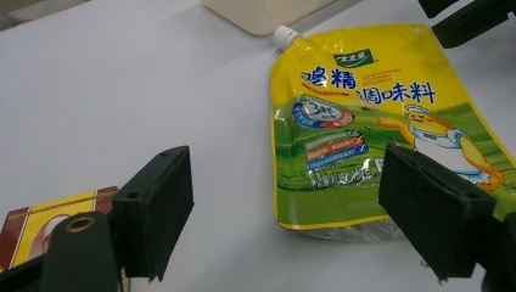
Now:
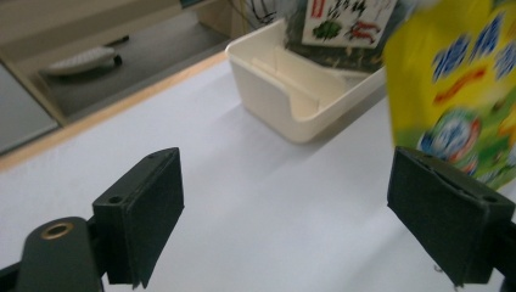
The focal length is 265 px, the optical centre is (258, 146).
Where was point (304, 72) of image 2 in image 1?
out of view
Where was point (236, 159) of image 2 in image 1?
[184, 53]
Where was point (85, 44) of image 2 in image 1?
out of view
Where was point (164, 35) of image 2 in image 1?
out of view
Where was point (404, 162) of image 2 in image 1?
on the gripper
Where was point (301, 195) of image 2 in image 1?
[255, 85]
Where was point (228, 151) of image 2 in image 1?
[176, 45]
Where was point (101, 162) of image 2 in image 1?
[22, 57]
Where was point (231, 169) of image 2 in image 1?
[176, 62]
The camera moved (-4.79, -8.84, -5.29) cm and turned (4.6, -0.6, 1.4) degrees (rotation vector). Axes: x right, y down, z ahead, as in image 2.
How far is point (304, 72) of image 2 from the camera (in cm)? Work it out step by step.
Same point in image 1: out of view, so can't triangulate
Estimated depth ≈ 36.3 cm
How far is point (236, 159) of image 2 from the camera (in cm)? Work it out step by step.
Same point in image 1: (184, 53)
Lens distortion: small
Corrected for the turn = (184, 53) rotated by (-4.6, 0.6, -1.4) degrees = (187, 78)
Disparity in y = 78 - 159 = -81 px
Pixels from centre = 78 - 146 = -68 px
Depth = (focal length × move down - pixels from centre × move ahead) / disparity = (265 × (-8.84) - (-68) × (-5.29)) / (-81) = (-2342.6 - 359.72) / (-81) = -2702.32 / (-81) = 33.4 cm
